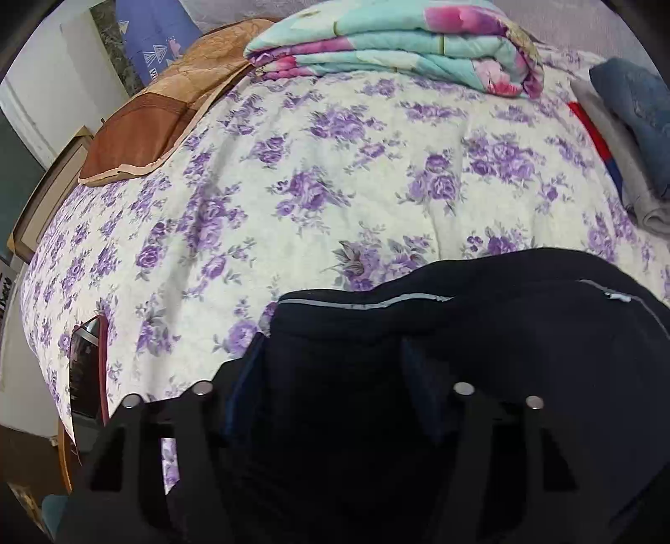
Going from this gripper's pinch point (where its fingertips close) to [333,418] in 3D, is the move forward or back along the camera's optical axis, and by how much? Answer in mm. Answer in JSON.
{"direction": "back", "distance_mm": 28}

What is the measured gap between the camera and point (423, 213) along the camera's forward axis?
0.490 feet

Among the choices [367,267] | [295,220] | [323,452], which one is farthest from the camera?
[295,220]

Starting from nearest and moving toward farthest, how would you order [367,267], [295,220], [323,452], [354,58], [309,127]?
1. [323,452]
2. [367,267]
3. [295,220]
4. [309,127]
5. [354,58]

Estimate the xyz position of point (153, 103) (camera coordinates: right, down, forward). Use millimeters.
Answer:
(-265, -252, 244)

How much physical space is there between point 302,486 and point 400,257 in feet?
0.422

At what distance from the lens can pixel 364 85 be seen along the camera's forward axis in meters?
0.237

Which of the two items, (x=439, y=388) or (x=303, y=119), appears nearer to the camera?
(x=439, y=388)

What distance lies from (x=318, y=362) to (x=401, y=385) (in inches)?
1.55

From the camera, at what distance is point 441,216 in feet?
0.476

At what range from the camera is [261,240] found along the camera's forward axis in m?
0.162

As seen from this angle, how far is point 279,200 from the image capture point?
0.575 feet

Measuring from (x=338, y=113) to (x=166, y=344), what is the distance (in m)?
0.244

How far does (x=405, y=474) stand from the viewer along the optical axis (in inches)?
3.36

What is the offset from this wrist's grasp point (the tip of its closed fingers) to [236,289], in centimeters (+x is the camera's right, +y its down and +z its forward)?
(-5.8, -2.6, 1.7)

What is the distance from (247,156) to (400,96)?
167 millimetres

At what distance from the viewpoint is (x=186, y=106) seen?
0.892 feet

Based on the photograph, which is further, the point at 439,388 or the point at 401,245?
the point at 401,245

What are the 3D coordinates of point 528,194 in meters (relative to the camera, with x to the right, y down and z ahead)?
(0.138, -0.057, 0.138)

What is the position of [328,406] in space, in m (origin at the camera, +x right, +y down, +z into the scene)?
(-0.002, 0.059, 0.105)

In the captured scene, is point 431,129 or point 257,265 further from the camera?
point 431,129

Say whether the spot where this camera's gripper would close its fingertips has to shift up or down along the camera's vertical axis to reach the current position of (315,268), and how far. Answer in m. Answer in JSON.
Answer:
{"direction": "up", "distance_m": 0.039}

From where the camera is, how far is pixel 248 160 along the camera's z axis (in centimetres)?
20.4

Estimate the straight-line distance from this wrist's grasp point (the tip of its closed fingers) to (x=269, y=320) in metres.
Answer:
0.036

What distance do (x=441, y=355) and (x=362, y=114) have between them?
216 millimetres

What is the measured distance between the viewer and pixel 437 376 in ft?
0.255

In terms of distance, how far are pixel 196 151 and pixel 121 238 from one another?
0.126 metres
